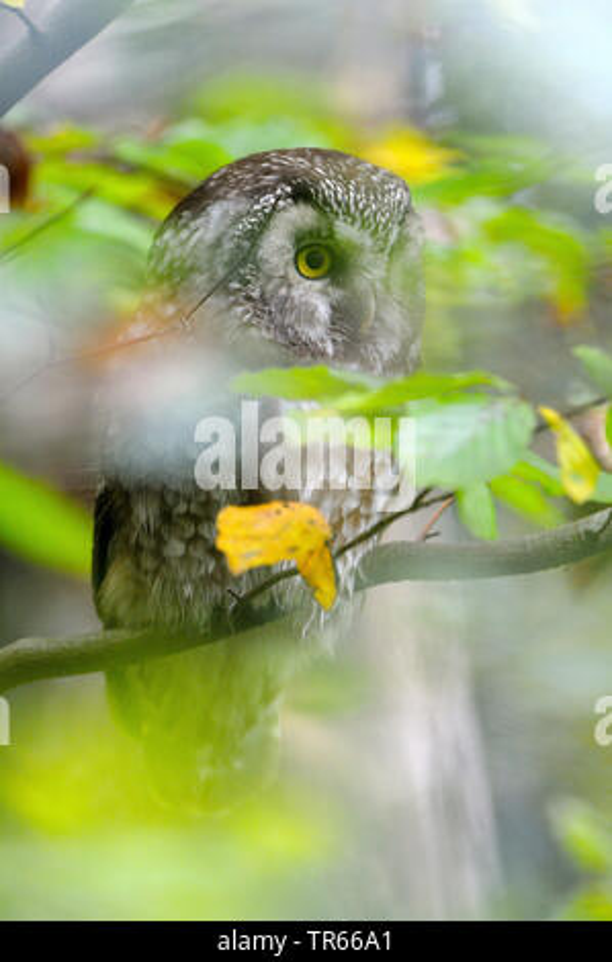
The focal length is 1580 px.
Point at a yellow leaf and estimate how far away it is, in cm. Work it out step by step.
Location: (279, 543)
Edge pixels: (217, 516), (332, 563)
Size in the image = √((332 - 217)² + (563 - 516)²) = 124 px
Real size ≈ 4.0 cm
Depth = focal length · real size / size in the image = 1580 · 4.0 / 124 = 51.0 cm
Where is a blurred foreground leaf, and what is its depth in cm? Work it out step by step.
Location: (469, 439)
Edge pixels: (416, 453), (535, 422)
Size in the image = √((535 - 416)² + (453 - 422)²) = 123 px
Real size ≈ 3.5 cm
Depth = focal length · real size / size in the image = 1580 · 3.5 / 123 = 45.0 cm
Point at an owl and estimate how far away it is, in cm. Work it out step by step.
Location: (175, 375)
Edge pixels: (168, 799), (303, 154)
Size in the image = √((303 - 168)² + (799 - 154)²) = 659 px
Real size ≈ 27.0 cm
Depth = focal length · real size / size in the image = 1580 · 27.0 / 659 = 64.7 cm
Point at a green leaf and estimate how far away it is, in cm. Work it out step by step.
Location: (357, 387)
Edge pixels: (232, 385), (508, 385)
Size in the image = 508 - 232 = 276 px
Real size ≈ 8.1 cm
Depth = focal length · real size / size in the image = 1580 · 8.1 / 276 = 46.4 cm
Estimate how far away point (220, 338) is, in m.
0.631
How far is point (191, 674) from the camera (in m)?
0.707
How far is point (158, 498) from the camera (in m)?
0.671
